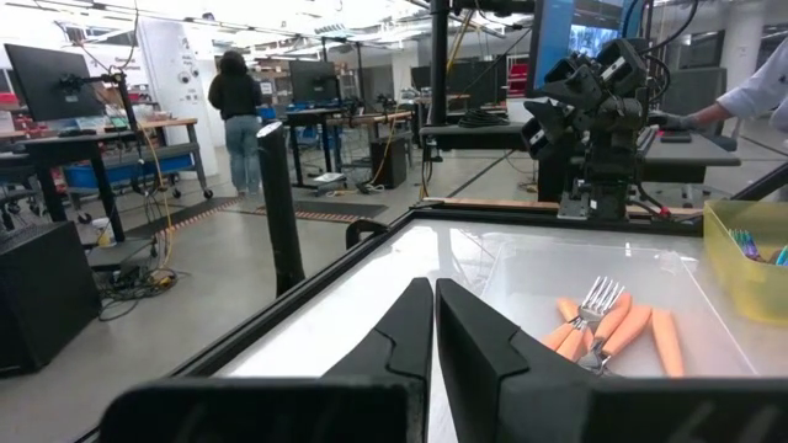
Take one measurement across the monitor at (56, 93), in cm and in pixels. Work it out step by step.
Actual size: about 42.9 cm
Opposite edges: (52, 51), (59, 118)
Apparent size = sqrt((59 - 52)^2 + (118 - 51)^2) = 67 px
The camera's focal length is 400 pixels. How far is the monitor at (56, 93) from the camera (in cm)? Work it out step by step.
Distance from the camera = focal length * actual size / apparent size = 400 * 42.9 / 67 = 256.1 cm
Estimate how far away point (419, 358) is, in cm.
6.3
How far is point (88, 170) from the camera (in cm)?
348.5
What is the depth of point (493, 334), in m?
0.07
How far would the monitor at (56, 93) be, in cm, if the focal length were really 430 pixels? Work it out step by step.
Distance from the camera = focal length * actual size / apparent size = 430 * 42.9 / 67 = 275.3 cm
